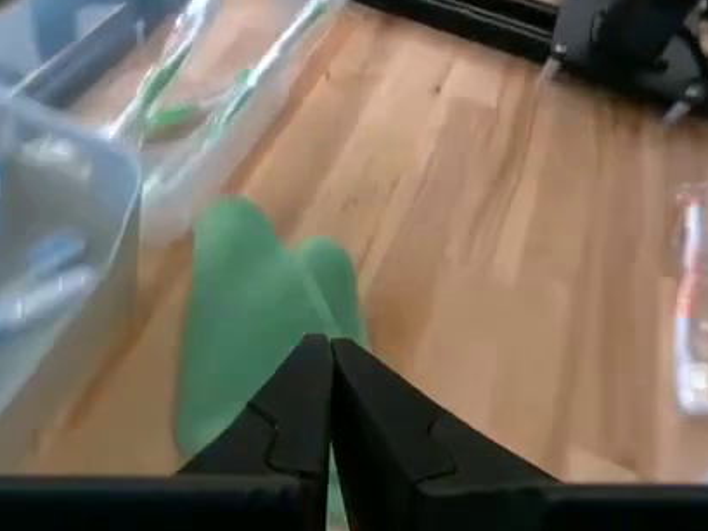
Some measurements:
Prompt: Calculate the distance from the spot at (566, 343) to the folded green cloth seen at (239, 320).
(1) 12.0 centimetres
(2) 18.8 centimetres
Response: (2) 18.8 centimetres

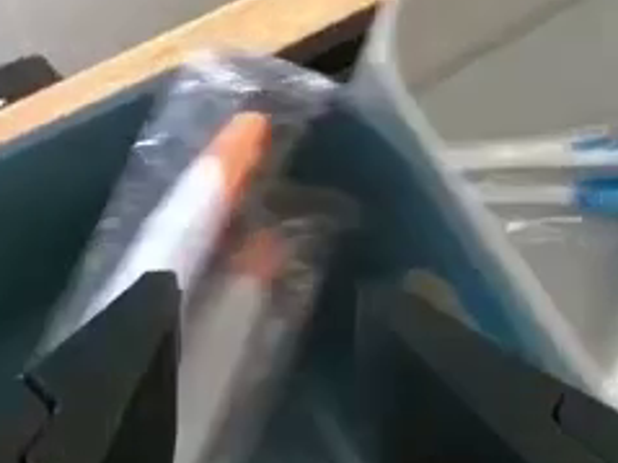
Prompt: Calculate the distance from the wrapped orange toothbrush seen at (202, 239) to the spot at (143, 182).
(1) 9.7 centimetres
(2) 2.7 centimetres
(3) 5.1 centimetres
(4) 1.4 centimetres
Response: (4) 1.4 centimetres

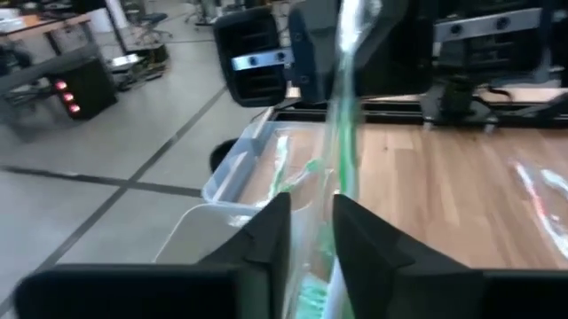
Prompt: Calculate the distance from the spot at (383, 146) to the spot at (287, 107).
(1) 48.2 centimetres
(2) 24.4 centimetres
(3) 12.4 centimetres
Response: (2) 24.4 centimetres

